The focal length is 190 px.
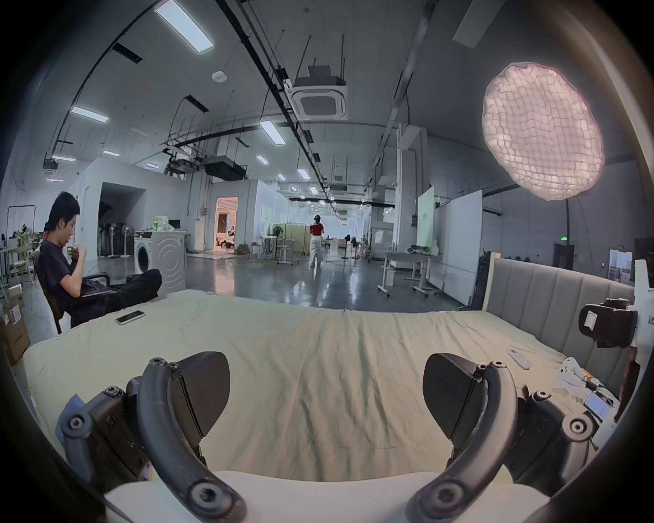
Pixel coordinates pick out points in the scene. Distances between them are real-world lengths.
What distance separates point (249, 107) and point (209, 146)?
2.773 metres

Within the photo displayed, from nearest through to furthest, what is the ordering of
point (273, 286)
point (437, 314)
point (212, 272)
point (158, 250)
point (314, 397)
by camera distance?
point (314, 397) → point (437, 314) → point (158, 250) → point (273, 286) → point (212, 272)

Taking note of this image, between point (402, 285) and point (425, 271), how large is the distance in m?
0.617

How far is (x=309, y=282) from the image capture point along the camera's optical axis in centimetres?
374.2

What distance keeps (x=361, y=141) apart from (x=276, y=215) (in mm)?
4381

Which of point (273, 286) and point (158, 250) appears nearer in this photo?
point (158, 250)

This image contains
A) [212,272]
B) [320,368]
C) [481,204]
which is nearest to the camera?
[320,368]

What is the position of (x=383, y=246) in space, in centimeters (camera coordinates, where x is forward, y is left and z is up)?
(682.7, -202.8, 58.5)

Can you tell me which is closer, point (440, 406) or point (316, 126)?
point (440, 406)

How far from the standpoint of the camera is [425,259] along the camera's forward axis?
335.5 centimetres

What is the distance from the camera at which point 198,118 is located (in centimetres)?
419.3

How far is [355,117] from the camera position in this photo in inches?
197.88

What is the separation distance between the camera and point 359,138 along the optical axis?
599.4 centimetres

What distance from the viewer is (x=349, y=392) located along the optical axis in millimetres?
410

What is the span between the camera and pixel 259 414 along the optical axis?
31.0 cm

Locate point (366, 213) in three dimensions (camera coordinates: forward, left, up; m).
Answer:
(7.058, -1.466, 1.850)

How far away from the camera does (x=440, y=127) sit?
180.51 inches

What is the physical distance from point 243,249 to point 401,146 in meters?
5.972

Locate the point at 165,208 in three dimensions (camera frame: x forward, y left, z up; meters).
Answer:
(5.163, 5.739, 1.931)

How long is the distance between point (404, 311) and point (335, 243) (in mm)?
4918

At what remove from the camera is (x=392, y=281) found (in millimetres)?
3736

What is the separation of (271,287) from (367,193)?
5.789 m
